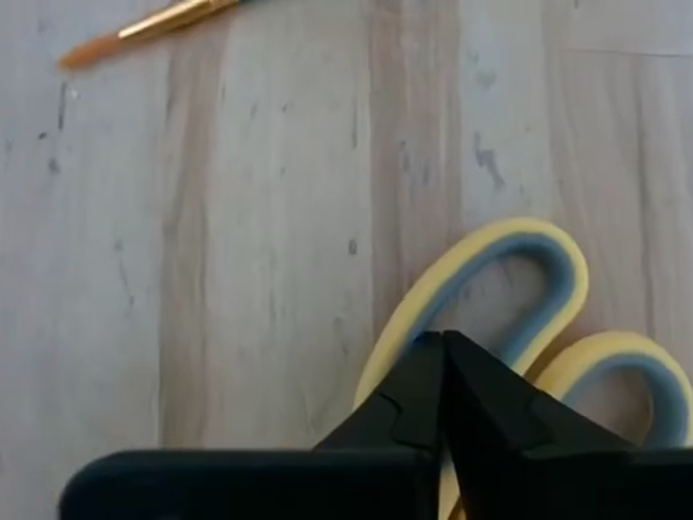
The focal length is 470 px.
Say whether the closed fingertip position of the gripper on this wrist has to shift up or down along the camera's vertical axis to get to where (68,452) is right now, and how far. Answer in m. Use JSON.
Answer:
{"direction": "down", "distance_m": 0.018}

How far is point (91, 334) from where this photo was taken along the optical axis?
9.8 centimetres

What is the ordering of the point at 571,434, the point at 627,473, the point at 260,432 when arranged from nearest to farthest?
1. the point at 627,473
2. the point at 571,434
3. the point at 260,432

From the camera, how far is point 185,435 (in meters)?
0.099

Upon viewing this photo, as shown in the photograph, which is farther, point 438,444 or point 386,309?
point 386,309

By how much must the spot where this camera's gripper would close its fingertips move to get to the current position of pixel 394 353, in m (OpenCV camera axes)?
(-0.011, -0.001, -0.013)

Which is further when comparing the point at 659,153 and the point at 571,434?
the point at 659,153

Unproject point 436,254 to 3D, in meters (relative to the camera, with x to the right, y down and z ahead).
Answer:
(0.020, -0.001, 0.101)

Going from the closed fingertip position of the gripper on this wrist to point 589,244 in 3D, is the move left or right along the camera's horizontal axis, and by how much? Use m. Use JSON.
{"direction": "right", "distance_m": 0.035}

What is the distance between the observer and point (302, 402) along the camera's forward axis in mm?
100

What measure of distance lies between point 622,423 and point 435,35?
0.098 m

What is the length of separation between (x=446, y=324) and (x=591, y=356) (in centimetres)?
3.2

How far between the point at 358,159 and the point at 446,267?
0.030m

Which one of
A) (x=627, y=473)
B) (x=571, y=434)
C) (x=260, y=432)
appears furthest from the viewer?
(x=260, y=432)

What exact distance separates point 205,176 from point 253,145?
1.2cm

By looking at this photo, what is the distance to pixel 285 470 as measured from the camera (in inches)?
1.38

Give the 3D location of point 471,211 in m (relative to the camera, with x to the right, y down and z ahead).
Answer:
(0.028, -0.011, 0.101)

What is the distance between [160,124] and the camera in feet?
0.325

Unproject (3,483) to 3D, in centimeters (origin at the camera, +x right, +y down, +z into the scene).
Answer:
(-6.7, 4.4, 9.8)

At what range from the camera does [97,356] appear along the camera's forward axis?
98 mm

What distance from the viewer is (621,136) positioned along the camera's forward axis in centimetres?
10.3

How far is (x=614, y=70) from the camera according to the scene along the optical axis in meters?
0.103

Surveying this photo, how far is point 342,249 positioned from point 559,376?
0.176 feet

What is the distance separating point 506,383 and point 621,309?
48 millimetres

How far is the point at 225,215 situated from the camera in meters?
0.099

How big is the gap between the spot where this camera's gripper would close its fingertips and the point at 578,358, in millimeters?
31

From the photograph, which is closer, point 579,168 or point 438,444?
point 438,444
